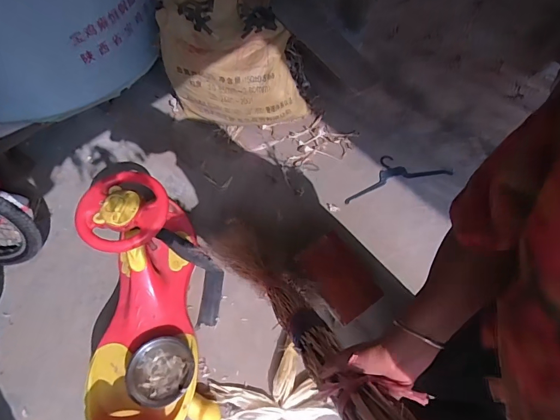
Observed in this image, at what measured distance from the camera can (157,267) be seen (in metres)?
1.24

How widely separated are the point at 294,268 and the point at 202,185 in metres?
0.61

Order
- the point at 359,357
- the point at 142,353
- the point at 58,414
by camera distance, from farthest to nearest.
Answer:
the point at 58,414 → the point at 142,353 → the point at 359,357

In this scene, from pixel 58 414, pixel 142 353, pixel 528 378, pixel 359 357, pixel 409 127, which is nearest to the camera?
pixel 528 378

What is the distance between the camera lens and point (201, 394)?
1.18 meters

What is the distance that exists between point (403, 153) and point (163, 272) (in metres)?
1.05

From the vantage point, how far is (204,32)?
5.166 ft

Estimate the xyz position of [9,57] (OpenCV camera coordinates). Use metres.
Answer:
(-0.978, -0.554, 1.474)

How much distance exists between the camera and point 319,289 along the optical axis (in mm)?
1139

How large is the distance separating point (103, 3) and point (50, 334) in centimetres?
117.5

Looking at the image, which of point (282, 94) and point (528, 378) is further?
point (282, 94)

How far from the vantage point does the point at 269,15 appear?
1580 millimetres

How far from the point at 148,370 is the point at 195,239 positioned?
469 mm

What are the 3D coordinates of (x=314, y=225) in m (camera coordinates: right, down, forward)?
(0.138, 0.058, 1.508)

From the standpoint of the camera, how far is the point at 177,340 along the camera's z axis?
1.07 meters

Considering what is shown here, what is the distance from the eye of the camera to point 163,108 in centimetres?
183.5

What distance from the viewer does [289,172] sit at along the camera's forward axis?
1593mm

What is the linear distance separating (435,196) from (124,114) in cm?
144.3

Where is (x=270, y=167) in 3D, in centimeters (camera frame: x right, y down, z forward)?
(-3.6, -17.7, 161.6)

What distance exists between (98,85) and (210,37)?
516 mm

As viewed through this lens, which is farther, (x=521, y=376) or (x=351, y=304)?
(x=351, y=304)

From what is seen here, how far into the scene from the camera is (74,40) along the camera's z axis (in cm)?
148.4

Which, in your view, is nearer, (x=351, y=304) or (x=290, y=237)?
(x=351, y=304)
